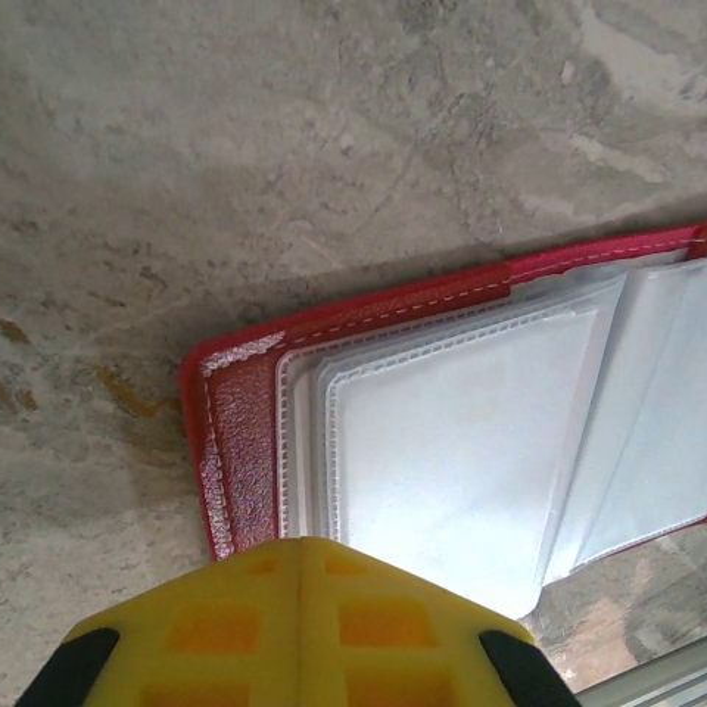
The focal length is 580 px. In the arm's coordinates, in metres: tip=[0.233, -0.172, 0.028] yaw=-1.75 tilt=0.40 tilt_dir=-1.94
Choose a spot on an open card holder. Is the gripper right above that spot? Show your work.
Open card holder: pixel (242, 442)
Spot straight below the gripper: (267, 510)
Error right in the picture ≈ -0.004 m
Error up in the picture ≈ 0.017 m
Picture right, in the arm's axes = (cos(yaw), sin(yaw)) = (cos(-1.75), sin(-1.75)) = (-0.178, -0.984)
Picture up, in the arm's axes = (-sin(yaw), cos(yaw)) = (0.984, -0.178)
Move = error right × picture right + error up × picture up = -0.004 × (-0.178, -0.984) + 0.017 × (0.984, -0.178) = (0.017, 0.001) m
New position = tip + move = (0.233, -0.172) + (0.017, 0.001) = (0.250, -0.171) m
Distance to move = √(0.017² + 0.001²) = 0.017 m
Lined up (within 0.02 m)? 0.017 < 0.02, so yes
